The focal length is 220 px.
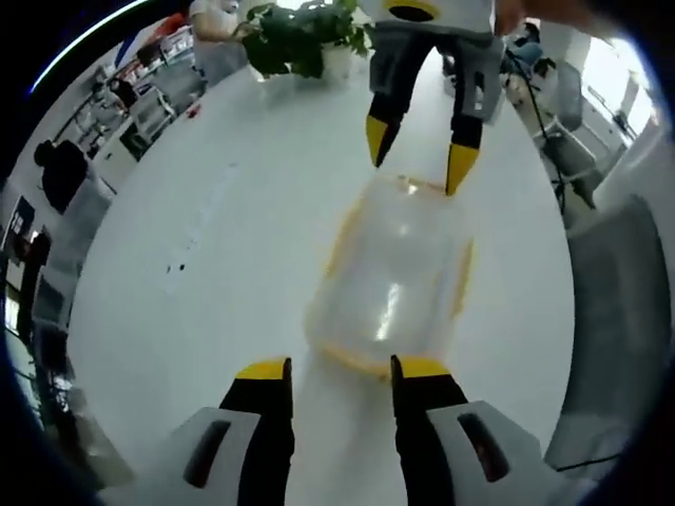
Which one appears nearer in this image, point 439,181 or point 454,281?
point 454,281

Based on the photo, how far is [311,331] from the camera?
225mm

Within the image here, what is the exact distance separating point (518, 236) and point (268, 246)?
0.341 meters

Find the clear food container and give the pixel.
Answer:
(390, 280)

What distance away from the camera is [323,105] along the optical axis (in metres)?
0.415

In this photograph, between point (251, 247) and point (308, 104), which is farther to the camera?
point (308, 104)

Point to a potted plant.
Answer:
(301, 37)

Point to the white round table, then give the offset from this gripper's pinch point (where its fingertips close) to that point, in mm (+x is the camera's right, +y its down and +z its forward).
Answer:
(211, 231), offset (-198, -84, 174)

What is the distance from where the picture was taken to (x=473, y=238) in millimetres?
249

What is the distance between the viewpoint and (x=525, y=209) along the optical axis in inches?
10.15

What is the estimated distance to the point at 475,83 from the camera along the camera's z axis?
0.306 feet

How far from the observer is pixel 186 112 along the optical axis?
2.017 feet

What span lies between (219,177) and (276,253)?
21.8cm

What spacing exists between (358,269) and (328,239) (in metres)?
0.052

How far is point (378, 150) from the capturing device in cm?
17.5

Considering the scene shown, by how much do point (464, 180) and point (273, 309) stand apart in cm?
31.6

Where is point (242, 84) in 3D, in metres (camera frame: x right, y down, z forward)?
(-0.385, -0.642, 0.606)

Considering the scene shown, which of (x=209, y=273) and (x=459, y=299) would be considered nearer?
(x=459, y=299)

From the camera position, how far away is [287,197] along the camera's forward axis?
0.305 metres

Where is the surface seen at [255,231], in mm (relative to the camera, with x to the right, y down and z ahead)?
(-119, -30, 287)
